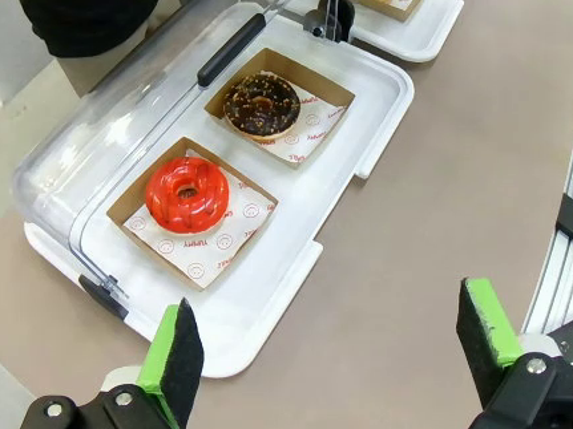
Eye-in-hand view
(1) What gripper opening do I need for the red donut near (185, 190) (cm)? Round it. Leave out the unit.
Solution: 9
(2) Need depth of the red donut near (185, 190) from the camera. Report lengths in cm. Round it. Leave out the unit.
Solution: 52
